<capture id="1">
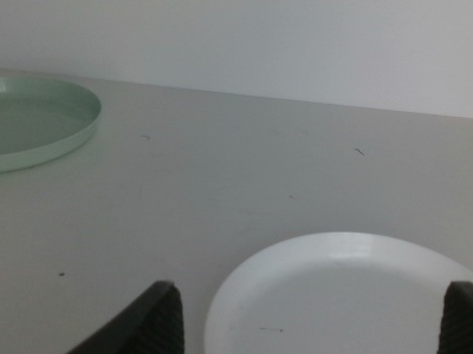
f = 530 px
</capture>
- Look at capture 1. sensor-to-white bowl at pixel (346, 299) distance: 0.354 m
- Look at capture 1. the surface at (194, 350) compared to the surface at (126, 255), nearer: the surface at (194, 350)
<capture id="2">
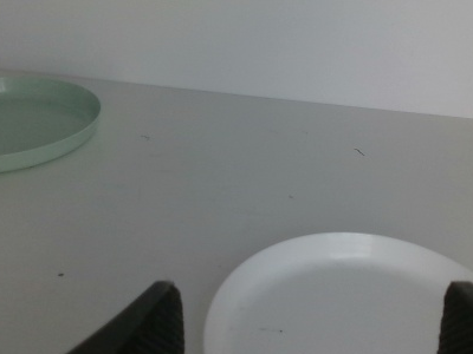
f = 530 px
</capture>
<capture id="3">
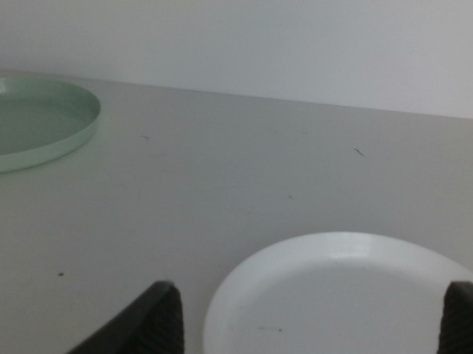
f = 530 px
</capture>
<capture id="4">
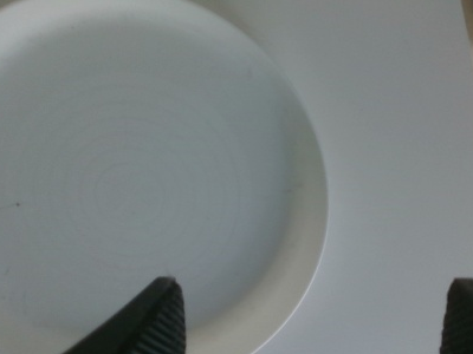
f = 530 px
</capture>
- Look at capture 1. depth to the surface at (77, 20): 0.657 m
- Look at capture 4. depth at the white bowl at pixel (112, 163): 0.257 m
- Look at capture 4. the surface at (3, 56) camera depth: 0.245 m
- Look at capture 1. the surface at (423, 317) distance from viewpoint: 0.340 m
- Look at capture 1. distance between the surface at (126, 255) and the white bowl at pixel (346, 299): 0.160 m
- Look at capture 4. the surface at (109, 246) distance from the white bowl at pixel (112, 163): 0.040 m
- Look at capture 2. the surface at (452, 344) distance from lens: 0.107 m
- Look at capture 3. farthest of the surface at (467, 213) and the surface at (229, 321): the surface at (467, 213)
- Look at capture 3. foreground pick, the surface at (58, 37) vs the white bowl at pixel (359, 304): the white bowl at pixel (359, 304)
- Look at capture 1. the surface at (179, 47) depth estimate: 0.650 m
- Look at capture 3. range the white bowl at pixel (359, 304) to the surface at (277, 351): 0.069 m
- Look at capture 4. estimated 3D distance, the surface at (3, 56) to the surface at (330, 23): 0.145 m
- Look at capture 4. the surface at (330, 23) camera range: 0.243 m
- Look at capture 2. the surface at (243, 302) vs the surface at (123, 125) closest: the surface at (243, 302)
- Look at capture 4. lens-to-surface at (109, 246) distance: 0.265 m
